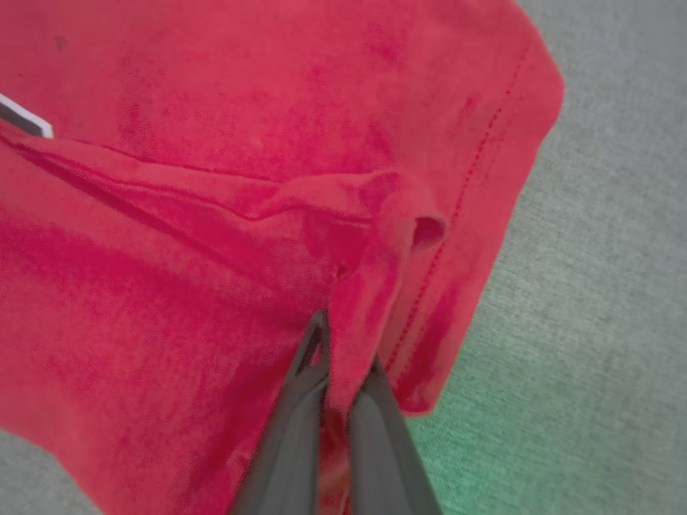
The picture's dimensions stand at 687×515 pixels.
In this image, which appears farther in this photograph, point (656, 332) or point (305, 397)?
point (656, 332)

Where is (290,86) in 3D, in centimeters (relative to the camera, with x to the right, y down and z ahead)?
(-1.8, -5.8, 11.8)

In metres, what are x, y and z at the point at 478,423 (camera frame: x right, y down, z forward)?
(0.041, 0.050, 0.108)

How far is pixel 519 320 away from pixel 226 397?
0.306 ft

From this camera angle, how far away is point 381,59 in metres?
0.12

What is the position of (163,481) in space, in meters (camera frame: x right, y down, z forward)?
(-0.050, 0.063, 0.095)

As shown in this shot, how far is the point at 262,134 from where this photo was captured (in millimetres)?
114

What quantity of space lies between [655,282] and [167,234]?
162 millimetres

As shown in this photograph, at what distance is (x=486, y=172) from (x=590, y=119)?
59mm

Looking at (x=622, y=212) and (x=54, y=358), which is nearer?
(x=54, y=358)

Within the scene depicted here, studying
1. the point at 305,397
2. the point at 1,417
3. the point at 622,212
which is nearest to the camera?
the point at 305,397

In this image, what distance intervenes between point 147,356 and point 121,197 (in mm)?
50

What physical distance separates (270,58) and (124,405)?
0.12m

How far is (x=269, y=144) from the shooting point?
114mm

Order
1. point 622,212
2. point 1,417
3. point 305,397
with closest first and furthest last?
point 305,397
point 1,417
point 622,212

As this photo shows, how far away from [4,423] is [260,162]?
11.3 centimetres

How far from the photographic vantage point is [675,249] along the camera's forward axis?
0.13 meters

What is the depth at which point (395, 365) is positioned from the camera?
0.332ft

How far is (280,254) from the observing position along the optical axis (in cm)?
10.2

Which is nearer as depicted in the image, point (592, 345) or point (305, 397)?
point (305, 397)

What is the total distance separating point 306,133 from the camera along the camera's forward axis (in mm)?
115

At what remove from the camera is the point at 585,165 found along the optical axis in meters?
0.13

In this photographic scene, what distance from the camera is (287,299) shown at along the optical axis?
10.2 cm
